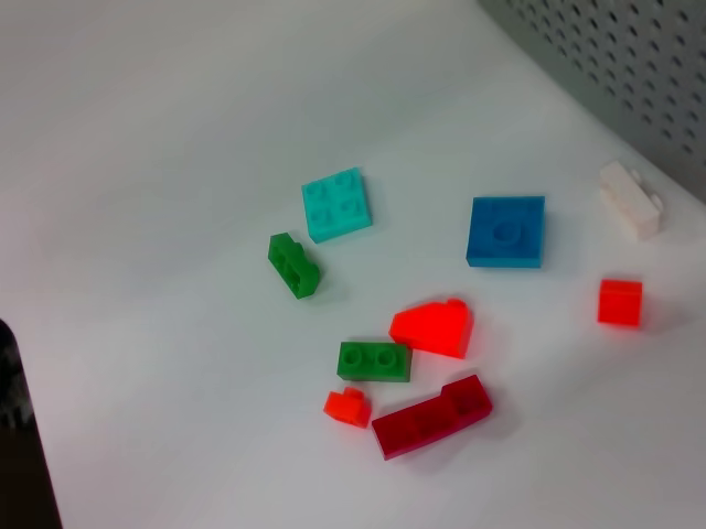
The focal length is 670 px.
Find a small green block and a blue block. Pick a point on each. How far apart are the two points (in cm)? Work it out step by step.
Small green block: pixel (364, 360), depth ≈ 29.7 cm
Blue block: pixel (505, 237), depth ≈ 29.8 cm
Difference across the image ≈ 8.4 cm
Depth difference = 29.8 - 29.7 = 0.1 cm
Total distance = √(difference across the image² + depth difference²) = √(8.4² + 0.1²) = 8.4 cm
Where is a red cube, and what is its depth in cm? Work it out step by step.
Location: (621, 297)
Opposite edges: (618, 324), (622, 280)
Span in pixels = √((622 - 618)² + (324 - 280)²) = 44 px
Actual span ≈ 1.8 cm
Depth = focal length × actual span / span in pixels = 670 × 1.8 / 44 = 27.4 cm
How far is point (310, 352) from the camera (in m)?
0.319
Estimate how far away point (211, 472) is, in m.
0.310
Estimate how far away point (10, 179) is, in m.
0.444
